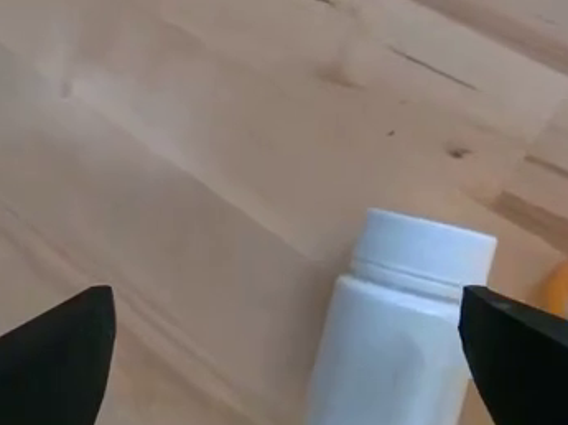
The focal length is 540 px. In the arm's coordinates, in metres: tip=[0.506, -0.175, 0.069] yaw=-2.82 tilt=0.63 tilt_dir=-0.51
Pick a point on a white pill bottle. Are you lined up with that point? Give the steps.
White pill bottle: pixel (397, 350)
Where the gripper would land if lowered vertically: (345, 295)
Offset right in the picture ≈ 0.015 m
Offset up in the picture ≈ -0.012 m
Picture right, in the arm's axes = (cos(yaw), sin(yaw)) = (cos(-2.82), sin(-2.82)) = (-0.949, -0.316)
Picture up, in the arm's axes = (-sin(yaw), cos(yaw)) = (0.316, -0.949)
Move = offset right * picture right + offset up * picture up = 0.015 * (-0.949, -0.316) + (-0.012) * (0.316, -0.949) = (-0.018, 0.007) m
Target = tip + move = (0.506, -0.175) + (-0.018, 0.007) = (0.488, -0.168) m
Distance to move = sqrt((-0.018)^2 + 0.007^2) = 0.019 m
Lined up (within 0.02 m)? 0.019 < 0.02, so yes
